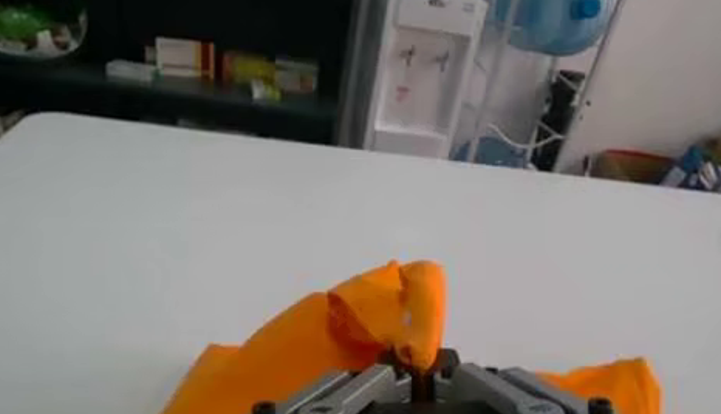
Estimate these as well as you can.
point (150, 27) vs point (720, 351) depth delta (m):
1.313
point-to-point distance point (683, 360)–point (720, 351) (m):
0.049
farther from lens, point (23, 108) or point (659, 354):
point (23, 108)
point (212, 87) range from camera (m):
1.690
